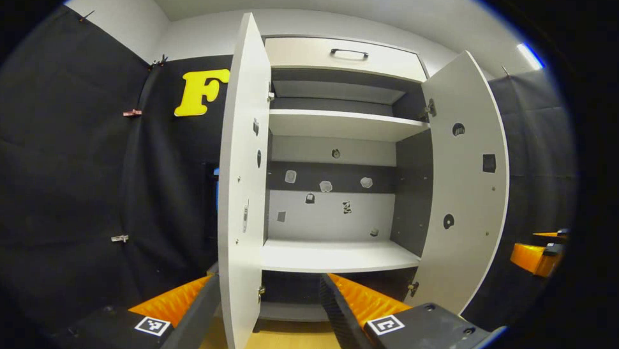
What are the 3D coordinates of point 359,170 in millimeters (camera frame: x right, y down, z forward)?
(158, -13, 629)

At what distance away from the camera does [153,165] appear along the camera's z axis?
0.67 m

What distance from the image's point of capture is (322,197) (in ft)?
2.02

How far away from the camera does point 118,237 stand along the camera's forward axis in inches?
22.73

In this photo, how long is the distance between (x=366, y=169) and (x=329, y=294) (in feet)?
1.79

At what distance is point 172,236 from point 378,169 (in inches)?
33.27

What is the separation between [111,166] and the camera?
0.59 metres

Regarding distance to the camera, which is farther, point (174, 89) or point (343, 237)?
point (174, 89)

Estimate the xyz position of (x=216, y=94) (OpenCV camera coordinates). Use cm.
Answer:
(-37.6, -39.0, 73.6)

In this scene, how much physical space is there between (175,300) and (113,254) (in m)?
0.98

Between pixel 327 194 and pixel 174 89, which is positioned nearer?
pixel 327 194

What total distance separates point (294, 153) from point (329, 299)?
1.743 feet

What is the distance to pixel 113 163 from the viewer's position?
0.59 m

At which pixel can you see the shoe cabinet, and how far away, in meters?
[334,160], 0.626 meters

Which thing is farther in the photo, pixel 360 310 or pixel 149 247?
pixel 149 247

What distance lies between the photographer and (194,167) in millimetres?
706

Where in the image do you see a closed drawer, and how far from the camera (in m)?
(346, 57), 0.343 m

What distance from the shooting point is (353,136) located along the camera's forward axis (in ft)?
1.93

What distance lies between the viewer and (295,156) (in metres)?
0.61
